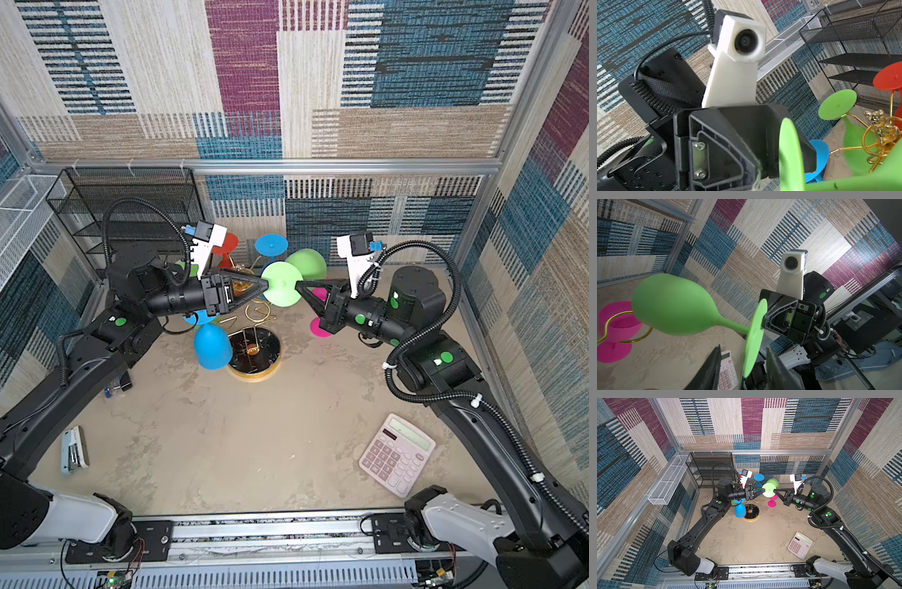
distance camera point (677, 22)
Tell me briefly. 715 millimeters, roughly.
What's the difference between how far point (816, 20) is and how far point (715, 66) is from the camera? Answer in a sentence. The gap is 519 millimeters.
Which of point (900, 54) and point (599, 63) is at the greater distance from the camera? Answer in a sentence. Point (599, 63) is deeper.
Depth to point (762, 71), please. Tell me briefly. Approximately 724 millimeters.
